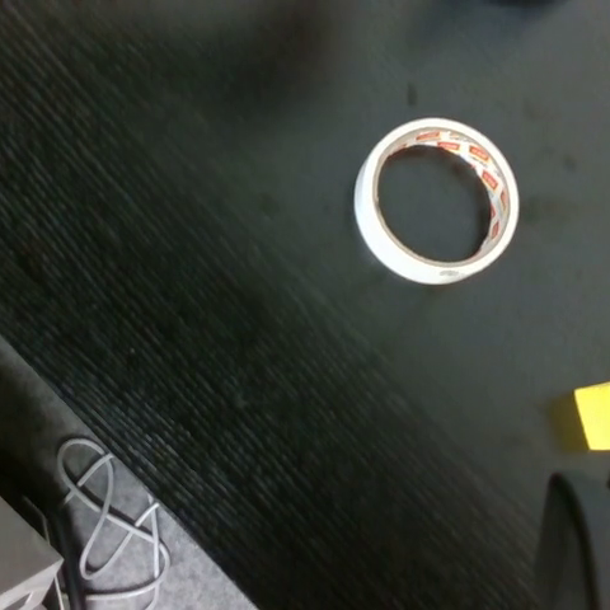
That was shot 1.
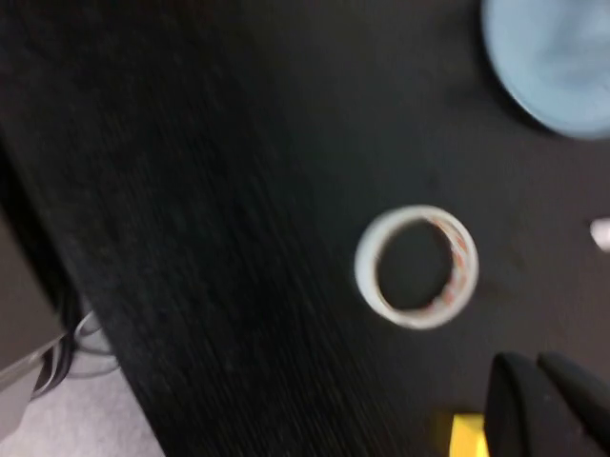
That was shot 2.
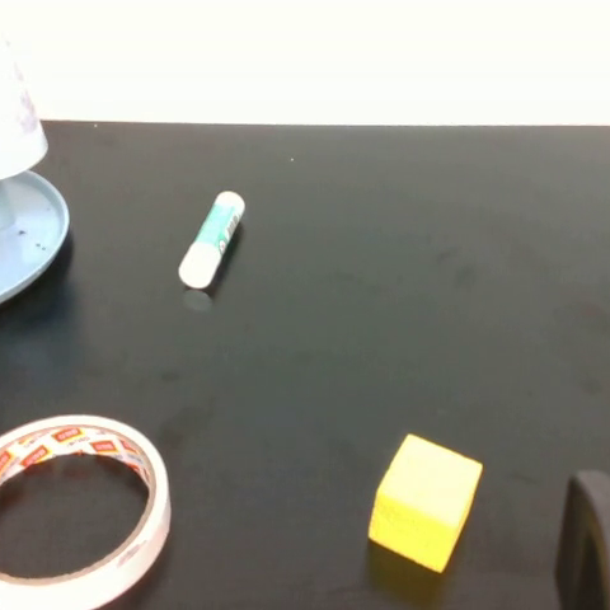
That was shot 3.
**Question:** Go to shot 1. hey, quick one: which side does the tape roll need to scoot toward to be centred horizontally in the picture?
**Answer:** left

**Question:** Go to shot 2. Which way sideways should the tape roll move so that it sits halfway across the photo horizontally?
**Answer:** left

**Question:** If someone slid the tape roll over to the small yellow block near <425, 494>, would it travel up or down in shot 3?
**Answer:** up

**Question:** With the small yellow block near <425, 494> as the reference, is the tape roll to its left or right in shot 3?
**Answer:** left

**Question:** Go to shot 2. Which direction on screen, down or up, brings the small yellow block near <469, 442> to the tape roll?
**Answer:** up

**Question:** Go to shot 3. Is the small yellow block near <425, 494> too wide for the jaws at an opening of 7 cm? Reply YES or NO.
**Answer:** NO

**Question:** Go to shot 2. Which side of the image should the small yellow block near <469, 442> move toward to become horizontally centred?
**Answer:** left

